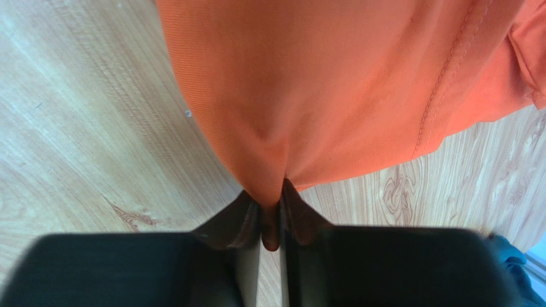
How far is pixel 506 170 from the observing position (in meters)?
0.301

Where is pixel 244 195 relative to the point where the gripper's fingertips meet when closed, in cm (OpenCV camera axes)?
(-1.0, 0.1, -3.6)

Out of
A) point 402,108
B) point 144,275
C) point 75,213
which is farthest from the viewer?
point 402,108

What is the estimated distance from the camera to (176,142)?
0.412 feet

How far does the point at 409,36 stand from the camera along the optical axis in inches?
5.74

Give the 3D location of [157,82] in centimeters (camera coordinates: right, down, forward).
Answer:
(-4.5, -2.8, 11.0)

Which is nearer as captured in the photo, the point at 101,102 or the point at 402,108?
the point at 101,102

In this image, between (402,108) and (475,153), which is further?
(475,153)

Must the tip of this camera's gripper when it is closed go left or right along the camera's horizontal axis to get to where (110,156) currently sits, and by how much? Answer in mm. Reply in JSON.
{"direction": "left", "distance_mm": 67}

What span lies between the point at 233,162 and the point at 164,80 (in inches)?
1.74

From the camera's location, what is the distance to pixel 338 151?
0.542 ft

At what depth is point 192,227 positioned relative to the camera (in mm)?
153

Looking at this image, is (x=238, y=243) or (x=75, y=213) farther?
(x=75, y=213)

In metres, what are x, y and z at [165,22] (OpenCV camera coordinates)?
(-0.037, -0.047, 0.098)

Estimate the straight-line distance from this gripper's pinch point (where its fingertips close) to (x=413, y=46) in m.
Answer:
0.110

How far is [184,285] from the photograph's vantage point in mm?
36

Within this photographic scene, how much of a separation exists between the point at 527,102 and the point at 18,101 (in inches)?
12.70

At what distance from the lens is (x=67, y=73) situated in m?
0.097

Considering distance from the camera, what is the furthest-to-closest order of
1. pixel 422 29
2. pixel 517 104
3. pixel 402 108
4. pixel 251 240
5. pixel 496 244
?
pixel 496 244, pixel 517 104, pixel 402 108, pixel 422 29, pixel 251 240

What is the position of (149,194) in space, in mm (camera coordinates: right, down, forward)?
(-58, 20, 133)

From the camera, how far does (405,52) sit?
0.491 ft

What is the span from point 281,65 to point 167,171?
7.2 centimetres

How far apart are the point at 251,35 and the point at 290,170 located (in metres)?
0.071

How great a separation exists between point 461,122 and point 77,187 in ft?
0.799

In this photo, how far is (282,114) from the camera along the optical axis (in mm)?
129

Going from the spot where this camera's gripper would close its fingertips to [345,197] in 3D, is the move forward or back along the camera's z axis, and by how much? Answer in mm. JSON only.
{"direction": "forward", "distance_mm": 50}

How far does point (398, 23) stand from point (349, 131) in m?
0.061
